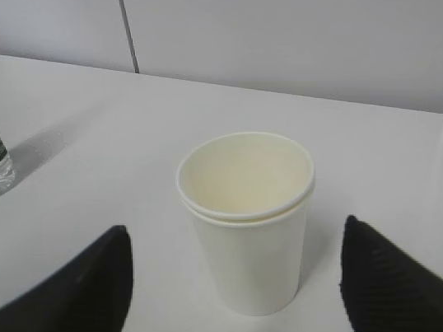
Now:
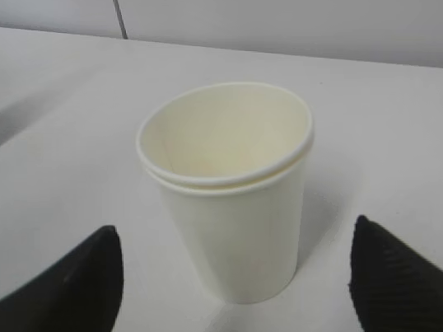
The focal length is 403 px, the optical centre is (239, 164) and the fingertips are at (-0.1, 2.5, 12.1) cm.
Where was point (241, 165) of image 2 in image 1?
[253, 200]
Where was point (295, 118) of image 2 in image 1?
[300, 163]
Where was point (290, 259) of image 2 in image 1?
[293, 280]
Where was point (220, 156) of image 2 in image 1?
[235, 193]
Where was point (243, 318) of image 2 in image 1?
[253, 327]
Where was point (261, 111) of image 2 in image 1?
[272, 156]
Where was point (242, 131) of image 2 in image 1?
[255, 172]
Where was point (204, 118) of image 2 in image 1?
[225, 160]
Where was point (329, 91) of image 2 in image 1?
[326, 130]
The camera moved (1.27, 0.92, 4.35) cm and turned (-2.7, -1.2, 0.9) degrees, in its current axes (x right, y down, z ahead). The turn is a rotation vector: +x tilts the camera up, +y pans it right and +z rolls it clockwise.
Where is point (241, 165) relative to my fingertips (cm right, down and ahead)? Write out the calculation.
Same point in image 1: (253, 200)
Lens distortion: small
With the camera's turn undone = (253, 200) rotated by (2.7, 1.2, -0.9) degrees = (262, 181)
Parallax in x = 262 − 241 = 21 px
Pixels from centre = 262 − 239 = 23 px
Depth = (focal length × move right − pixels from centre × move ahead) ÷ parallax = (403 × 1.27 − 23 × 4.35) ÷ 21 = (511.81 − 100.05) ÷ 21 = 411.76 ÷ 21 = 19.6 cm
Right of the camera = (x − centre x) × depth ÷ focal length = (241 − 239) × 19.6 ÷ 403 = 0.1 cm
Down from the camera = (y − centre y) × depth ÷ focal length = (165 − 164) × 19.6 ÷ 403 = 0.0 cm
Offset = (right, down, depth) − fingertips = (0.1, 0.0, 19.6) − (-0.1, 2.5, 12.1) = (0.2, -2.5, 7.5) cm
If I closed now, would that point be between the fingertips? no
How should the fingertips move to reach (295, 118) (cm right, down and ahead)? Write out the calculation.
Same point in image 1: (300, 163)
Lens distortion: small
With the camera's turn undone = (300, 163) rotated by (2.7, 1.2, -0.9) degrees = (309, 143)
Parallax in y = 143 − 118 = 25 px
Pixels from centre = 143 − 164 = -21 px
Depth = (focal length × move down − pixels from centre × move ahead) ÷ parallax = (403 × 0.92 − (-21) × 4.35) ÷ 25 = (370.76 − (-91.35)) ÷ 25 = 462.11 ÷ 25 = 18.5 cm
Right of the camera = (x − centre x) × depth ÷ focal length = (295 − 239) × 18.5 ÷ 403 = 2.6 cm
Down from the camera = (y − centre y) × depth ÷ focal length = (118 − 164) × 18.5 ÷ 403 = -2.1 cm
Offset = (right, down, depth) − fingertips = (2.6, -2.1, 18.5) − (-0.1, 2.5, 12.1) = (2.7, -4.6, 6.4) cm
If I closed now, would that point be between the fingertips? no
